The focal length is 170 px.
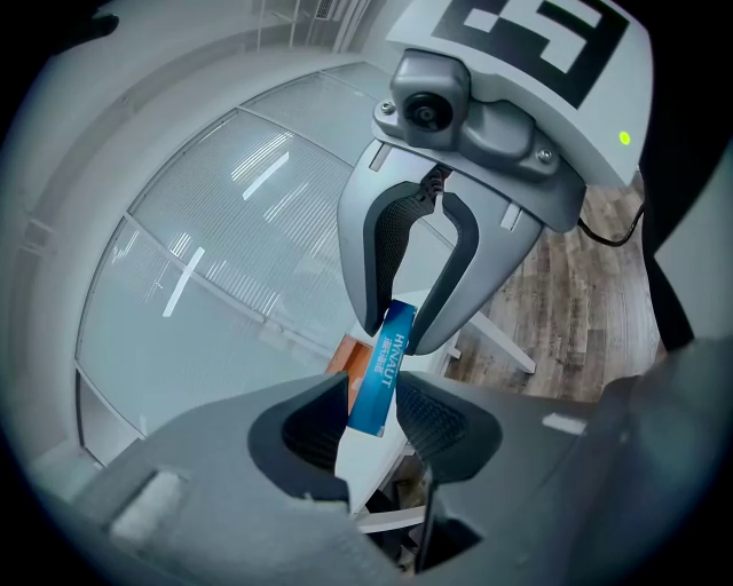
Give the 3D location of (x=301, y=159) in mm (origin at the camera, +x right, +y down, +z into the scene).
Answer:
(-438, -864, 925)

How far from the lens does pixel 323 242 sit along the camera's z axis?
93.3 centimetres

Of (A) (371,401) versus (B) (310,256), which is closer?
(A) (371,401)

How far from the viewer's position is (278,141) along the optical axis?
2.871 ft

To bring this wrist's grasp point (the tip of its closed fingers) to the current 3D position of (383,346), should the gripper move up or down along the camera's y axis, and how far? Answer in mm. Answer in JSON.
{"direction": "up", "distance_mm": 25}

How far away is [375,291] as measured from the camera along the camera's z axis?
0.368ft

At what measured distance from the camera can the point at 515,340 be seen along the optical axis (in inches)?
31.73

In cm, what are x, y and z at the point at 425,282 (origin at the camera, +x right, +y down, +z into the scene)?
(39.6, -6.6, 117.6)

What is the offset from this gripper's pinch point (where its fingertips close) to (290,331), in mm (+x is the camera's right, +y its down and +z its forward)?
(-406, 149, 710)

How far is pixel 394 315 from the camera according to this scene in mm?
105

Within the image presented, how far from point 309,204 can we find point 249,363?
93.2cm

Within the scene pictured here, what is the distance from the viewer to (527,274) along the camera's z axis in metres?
0.92

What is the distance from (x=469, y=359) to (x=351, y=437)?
94.7cm

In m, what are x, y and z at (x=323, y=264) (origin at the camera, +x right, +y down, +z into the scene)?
(-0.248, -0.146, 0.921)

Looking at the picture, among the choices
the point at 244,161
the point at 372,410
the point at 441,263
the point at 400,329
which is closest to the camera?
the point at 372,410

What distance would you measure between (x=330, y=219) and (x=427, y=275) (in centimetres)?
75.2

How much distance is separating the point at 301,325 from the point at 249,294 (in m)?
0.31

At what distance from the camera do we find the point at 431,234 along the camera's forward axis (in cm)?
125.0

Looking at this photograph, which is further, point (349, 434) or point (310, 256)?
point (310, 256)

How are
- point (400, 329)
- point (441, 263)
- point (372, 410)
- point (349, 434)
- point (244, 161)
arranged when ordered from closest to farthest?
point (372, 410), point (400, 329), point (349, 434), point (244, 161), point (441, 263)

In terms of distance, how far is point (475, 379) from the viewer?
90.4 centimetres

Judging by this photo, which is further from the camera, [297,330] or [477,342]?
[477,342]

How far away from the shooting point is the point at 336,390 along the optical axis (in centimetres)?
6.0

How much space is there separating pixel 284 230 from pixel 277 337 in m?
0.57

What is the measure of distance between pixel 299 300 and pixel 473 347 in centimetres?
114.0

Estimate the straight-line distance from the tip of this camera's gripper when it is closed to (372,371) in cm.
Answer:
3.4

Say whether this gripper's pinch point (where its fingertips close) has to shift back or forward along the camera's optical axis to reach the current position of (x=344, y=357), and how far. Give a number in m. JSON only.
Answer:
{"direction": "forward", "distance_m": 0.505}
